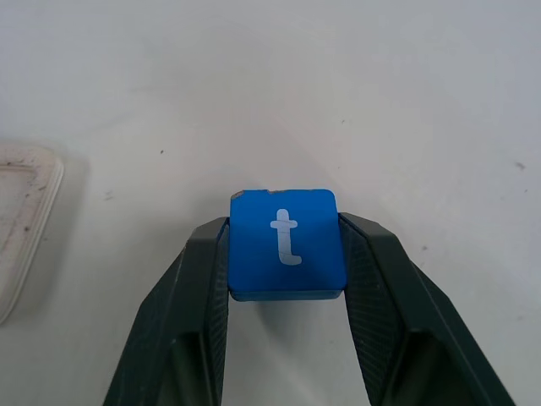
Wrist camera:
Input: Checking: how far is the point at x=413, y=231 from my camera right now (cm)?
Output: Roughly 12.2 cm.
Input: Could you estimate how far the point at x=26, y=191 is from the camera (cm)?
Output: 11.8 cm from the camera.
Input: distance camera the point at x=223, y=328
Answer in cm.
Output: Depth: 7.9 cm.
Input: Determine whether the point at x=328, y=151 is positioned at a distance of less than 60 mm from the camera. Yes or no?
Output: no
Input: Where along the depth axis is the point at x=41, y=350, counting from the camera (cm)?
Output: Approximately 9.4 cm.
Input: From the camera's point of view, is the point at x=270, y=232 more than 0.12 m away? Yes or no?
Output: no
